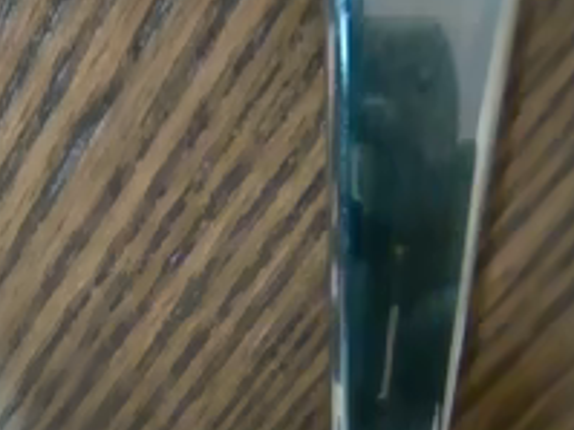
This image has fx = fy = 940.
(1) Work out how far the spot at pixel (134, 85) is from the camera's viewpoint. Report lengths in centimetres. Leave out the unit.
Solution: 6.8
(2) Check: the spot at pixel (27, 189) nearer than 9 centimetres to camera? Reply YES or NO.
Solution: YES
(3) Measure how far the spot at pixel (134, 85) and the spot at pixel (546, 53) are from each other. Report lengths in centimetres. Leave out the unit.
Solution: 3.0
